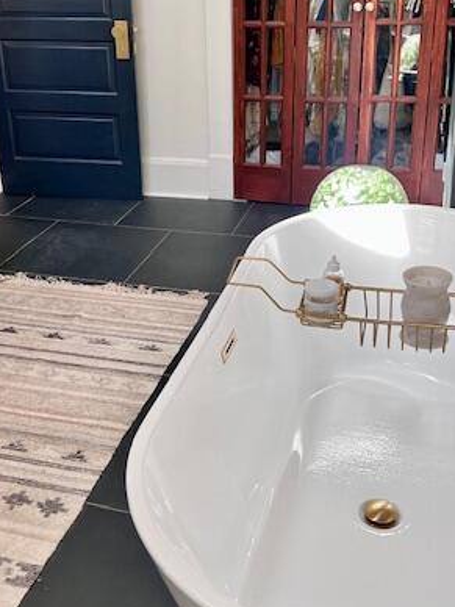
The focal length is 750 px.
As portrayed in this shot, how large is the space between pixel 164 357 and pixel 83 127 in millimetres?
1710

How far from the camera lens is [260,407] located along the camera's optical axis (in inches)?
78.7

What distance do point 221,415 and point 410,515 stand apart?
1.73 ft

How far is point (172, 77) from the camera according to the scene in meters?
3.72

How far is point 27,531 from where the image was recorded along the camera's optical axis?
187cm

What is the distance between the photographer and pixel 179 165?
392 centimetres

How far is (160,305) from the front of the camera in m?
2.92

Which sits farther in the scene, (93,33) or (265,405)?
(93,33)

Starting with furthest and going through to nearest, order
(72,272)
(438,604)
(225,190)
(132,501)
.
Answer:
(225,190)
(72,272)
(438,604)
(132,501)

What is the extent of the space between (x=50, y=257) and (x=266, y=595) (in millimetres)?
2117

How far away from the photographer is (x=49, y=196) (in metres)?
4.02

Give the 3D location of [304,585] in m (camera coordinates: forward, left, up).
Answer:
(1.65, -0.16, -0.60)

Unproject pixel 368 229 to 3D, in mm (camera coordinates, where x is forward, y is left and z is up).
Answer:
(2519, -469, 250)

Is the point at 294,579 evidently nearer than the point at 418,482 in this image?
Yes

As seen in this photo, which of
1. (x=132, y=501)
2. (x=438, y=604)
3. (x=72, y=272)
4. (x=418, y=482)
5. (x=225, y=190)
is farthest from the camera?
(x=225, y=190)

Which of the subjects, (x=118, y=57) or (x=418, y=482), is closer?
(x=418, y=482)

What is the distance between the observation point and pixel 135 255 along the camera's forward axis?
11.0 ft

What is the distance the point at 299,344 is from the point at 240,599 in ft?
3.05

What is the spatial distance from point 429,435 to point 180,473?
3.14ft

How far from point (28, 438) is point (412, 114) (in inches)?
91.7

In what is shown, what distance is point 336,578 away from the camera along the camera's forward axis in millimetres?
1662

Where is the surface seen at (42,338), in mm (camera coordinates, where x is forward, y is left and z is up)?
(2711, 672, -127)

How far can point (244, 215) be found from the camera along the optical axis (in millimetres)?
3732
